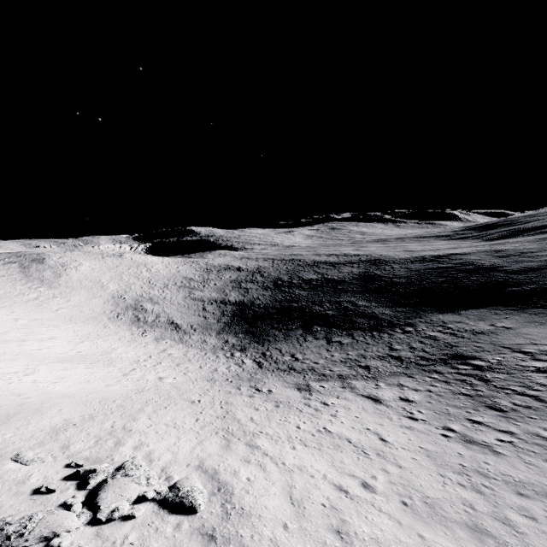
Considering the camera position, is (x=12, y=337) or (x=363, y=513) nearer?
(x=363, y=513)

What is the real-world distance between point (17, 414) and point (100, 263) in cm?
6323

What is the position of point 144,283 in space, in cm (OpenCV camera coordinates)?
(-3137, 238, 6625)

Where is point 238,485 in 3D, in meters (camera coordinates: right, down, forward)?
(-1.32, 8.09, 10.41)

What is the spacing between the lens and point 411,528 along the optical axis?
8.16m

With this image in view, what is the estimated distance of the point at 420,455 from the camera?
12195 mm

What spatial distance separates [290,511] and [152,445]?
26.5ft

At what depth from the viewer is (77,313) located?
151 feet

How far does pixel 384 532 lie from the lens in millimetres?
8047

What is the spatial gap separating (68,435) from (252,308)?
42934 millimetres

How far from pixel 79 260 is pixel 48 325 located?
35.6 meters

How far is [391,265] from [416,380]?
5498 centimetres

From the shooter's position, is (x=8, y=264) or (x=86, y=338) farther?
(x=8, y=264)

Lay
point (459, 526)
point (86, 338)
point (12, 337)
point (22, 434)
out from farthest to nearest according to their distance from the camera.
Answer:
point (86, 338)
point (12, 337)
point (22, 434)
point (459, 526)

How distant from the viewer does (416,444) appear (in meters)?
13.1

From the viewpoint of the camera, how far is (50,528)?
7.69m

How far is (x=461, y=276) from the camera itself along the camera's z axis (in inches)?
1976

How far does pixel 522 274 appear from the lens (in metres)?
43.6

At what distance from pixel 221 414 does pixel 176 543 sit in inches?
445

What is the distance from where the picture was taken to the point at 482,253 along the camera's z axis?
6650 cm

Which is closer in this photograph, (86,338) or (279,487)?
(279,487)

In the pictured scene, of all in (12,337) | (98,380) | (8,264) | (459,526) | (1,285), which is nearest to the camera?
(459,526)

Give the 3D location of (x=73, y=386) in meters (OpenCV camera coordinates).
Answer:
(-15.11, 8.54, 20.62)
